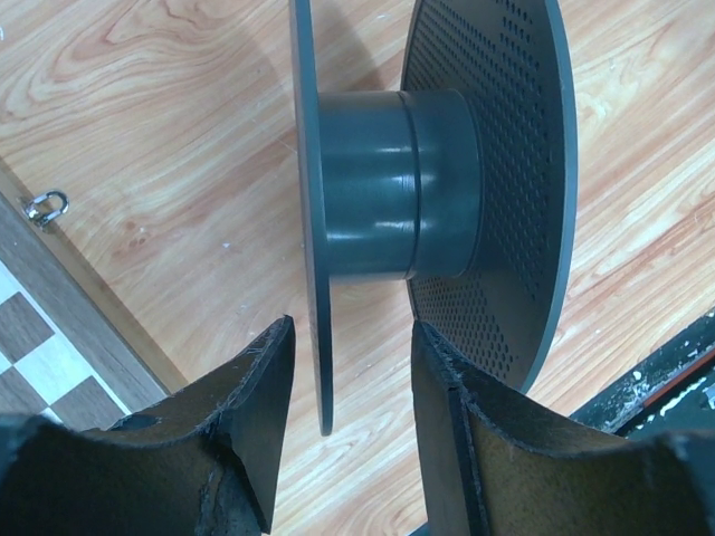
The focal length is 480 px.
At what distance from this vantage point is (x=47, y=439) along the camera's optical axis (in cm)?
3.4

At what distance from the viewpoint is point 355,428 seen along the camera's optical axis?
0.324 meters

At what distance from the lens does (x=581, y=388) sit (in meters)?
0.342

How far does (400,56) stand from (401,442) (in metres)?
0.254

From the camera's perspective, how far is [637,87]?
32.6 centimetres

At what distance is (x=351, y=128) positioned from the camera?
7.58 inches

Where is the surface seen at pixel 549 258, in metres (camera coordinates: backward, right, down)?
(-0.149, 0.059, -0.003)

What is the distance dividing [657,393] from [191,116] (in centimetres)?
37.8

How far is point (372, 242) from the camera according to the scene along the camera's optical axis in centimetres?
19.4

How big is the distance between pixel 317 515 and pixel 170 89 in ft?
0.956

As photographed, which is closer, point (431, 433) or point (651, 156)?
point (431, 433)

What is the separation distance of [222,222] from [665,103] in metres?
0.308

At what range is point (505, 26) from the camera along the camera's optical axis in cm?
16.6

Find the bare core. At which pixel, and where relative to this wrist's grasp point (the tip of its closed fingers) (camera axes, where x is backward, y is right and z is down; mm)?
(399, 184), offset (-40, 18, -51)

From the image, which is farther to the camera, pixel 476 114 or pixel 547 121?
pixel 476 114

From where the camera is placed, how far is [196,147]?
295 mm

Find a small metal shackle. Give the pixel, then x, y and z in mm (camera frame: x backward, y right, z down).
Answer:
(44,206), at (-286, -187, -37)

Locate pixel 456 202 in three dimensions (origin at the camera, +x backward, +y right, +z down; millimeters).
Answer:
(-190, 39, -26)

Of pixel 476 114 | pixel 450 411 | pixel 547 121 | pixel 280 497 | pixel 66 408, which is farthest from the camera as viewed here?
pixel 280 497
